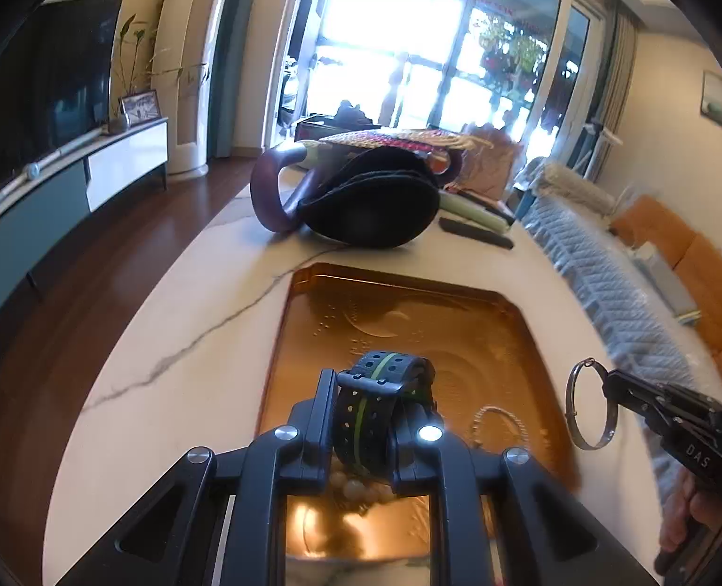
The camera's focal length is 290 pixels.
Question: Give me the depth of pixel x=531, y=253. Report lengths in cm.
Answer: 49.6 cm.

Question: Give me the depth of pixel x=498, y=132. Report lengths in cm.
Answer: 59.6 cm.

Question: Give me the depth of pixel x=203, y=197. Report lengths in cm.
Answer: 124.5 cm.

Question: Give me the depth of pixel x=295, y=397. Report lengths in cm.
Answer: 18.9 cm.

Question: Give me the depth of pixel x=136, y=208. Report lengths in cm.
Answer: 104.8 cm.

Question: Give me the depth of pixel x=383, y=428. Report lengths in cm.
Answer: 8.3 cm.

